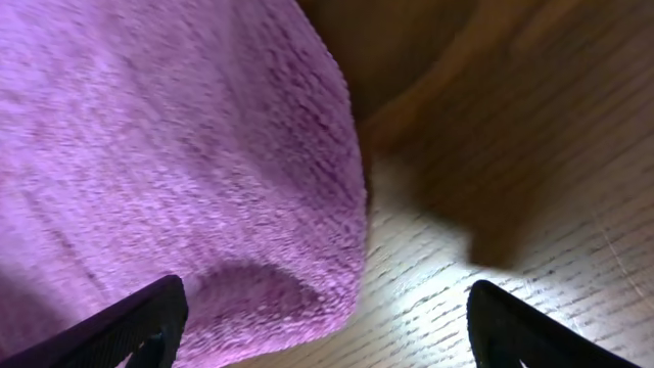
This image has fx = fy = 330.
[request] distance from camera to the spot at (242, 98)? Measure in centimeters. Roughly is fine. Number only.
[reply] 11
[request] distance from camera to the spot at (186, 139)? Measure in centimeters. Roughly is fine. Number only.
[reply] 13
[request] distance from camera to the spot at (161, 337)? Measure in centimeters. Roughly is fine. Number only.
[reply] 8
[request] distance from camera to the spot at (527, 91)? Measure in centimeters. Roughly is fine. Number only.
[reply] 9
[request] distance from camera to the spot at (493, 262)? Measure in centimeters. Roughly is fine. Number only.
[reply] 10
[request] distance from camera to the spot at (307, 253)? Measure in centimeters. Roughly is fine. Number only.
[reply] 12
